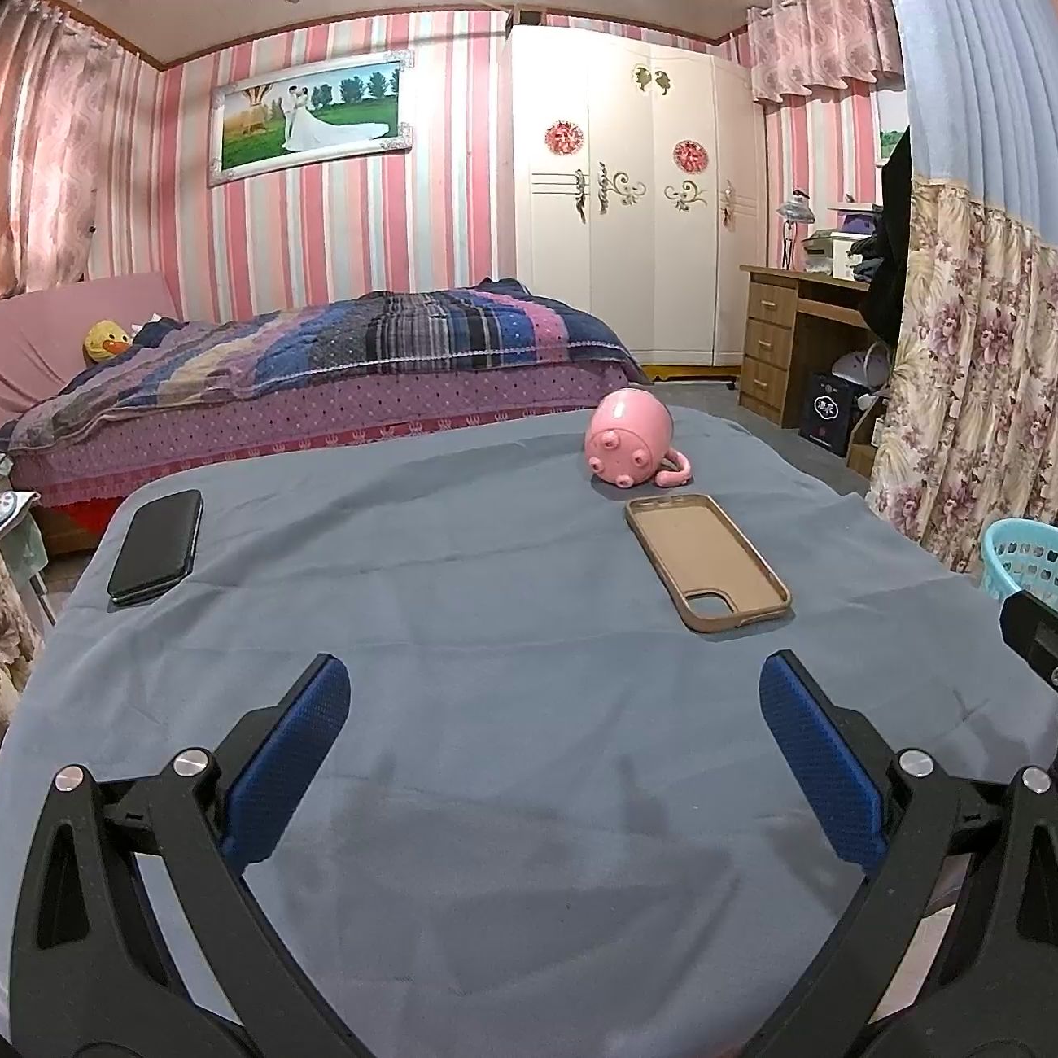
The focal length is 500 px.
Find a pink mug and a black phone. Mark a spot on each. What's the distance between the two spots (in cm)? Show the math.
Pink mug: at (631, 431), depth ≈ 42.1 cm
Black phone: at (155, 556), depth ≈ 31.4 cm
Gap across the image ≈ 40.3 cm
Depth gap = 42.1 − 31.4 = 10.7 cm
Distance = √(gap across the image² + depth gap²) = √(40.3² + 10.7²) = 41.7 cm
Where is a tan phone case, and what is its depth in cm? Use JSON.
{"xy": [694, 545], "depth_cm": 35.3}
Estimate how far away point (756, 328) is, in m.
2.187
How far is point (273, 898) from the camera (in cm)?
13.3
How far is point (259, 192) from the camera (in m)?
2.222
